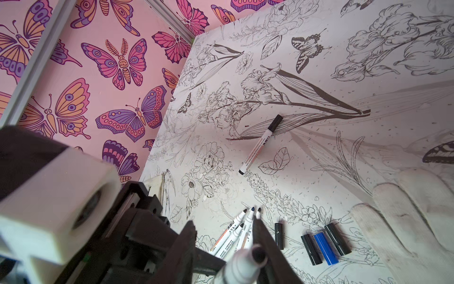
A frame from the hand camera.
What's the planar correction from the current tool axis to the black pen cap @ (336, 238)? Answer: 14.9cm to the right, 11.5cm down
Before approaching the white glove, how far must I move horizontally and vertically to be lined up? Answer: 20.0cm to the right, 9.6cm down
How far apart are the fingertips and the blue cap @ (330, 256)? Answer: 20.3cm
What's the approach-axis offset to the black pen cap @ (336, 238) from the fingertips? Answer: 7.3cm
